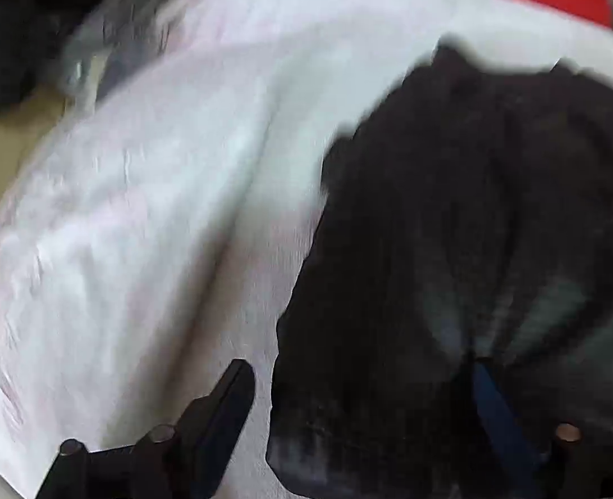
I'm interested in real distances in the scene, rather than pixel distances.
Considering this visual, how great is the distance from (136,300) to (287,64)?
25.9 cm

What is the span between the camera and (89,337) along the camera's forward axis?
0.201 m

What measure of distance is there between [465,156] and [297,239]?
10.3 cm

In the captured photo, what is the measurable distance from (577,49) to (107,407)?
0.639m

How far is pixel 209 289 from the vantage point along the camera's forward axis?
0.628ft

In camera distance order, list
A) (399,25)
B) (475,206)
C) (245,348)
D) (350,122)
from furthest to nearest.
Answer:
(399,25), (350,122), (245,348), (475,206)

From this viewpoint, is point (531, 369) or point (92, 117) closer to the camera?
point (531, 369)

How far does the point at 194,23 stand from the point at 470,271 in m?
0.584

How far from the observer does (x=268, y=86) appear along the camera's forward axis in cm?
28.8

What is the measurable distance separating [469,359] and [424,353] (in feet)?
0.049

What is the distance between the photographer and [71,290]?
228 mm

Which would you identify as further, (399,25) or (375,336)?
(399,25)

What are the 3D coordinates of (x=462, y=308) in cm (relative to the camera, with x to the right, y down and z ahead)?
(5.0, 1.9, 10.2)

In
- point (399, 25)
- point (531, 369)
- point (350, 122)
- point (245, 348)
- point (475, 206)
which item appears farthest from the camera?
point (399, 25)

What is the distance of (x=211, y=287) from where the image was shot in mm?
192

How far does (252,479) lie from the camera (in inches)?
5.52

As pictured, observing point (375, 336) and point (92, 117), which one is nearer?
point (375, 336)

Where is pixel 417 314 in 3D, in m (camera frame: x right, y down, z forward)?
(0.035, 0.021, 0.105)

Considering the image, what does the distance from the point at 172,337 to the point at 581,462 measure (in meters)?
0.187

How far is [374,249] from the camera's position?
12.0 centimetres

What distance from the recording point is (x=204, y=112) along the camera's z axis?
30.3cm

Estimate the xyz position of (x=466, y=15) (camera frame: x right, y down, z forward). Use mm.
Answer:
(216, -351, 380)

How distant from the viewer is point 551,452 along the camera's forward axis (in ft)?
0.171
